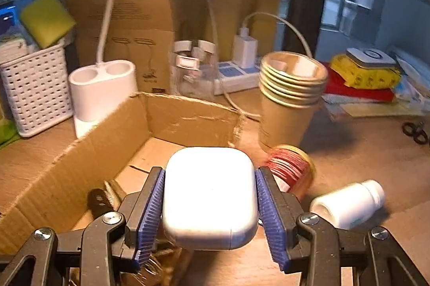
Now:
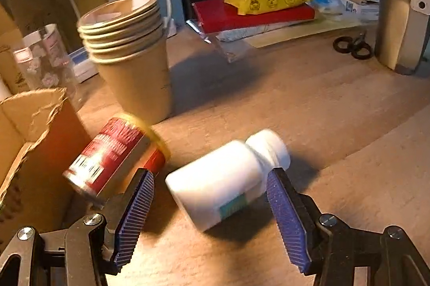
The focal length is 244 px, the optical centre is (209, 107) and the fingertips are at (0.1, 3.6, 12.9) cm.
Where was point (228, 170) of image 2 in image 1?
[358, 202]
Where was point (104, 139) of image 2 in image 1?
[283, 163]
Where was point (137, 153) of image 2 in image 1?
[304, 178]
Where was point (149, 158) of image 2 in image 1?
[306, 183]
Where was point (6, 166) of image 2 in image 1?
[128, 156]
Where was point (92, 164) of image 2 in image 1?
[279, 179]
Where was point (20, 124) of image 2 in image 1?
[156, 120]
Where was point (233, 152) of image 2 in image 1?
[358, 191]
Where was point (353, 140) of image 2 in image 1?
[409, 200]
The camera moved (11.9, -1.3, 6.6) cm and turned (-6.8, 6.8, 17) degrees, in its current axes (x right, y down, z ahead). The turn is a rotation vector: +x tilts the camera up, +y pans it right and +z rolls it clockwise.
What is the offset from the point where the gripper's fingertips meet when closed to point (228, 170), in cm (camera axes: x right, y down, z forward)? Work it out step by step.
In image 1: (358, 202)
Lens distortion: too large to triangulate
Depth ≈ 13.8 cm
Right of the camera = (x - centre x) * depth / focal length = (228 - 209) * 13.8 / 244 = 1.1 cm
Down from the camera = (y - centre y) * depth / focal length = (170 - 107) * 13.8 / 244 = 3.6 cm
From the fingertips = (right, down, depth) - fingertips = (1.1, 3.6, 13.8) - (0.1, 3.6, 12.9) = (1.0, 0.0, 0.9) cm
Would closing now pinch that exact spot? maybe
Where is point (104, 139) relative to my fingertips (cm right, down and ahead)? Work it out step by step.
In image 1: (283, 163)
Lens distortion: too large to triangulate
Depth ≈ 14.9 cm
Right of the camera ≈ -7.0 cm
Down from the camera ≈ 2.1 cm
From the fingertips = (right, down, depth) - fingertips = (-7.0, 2.1, 14.9) - (0.1, 3.6, 12.9) = (-7.1, -1.5, 2.0) cm
Would closing now pinch that exact spot? no
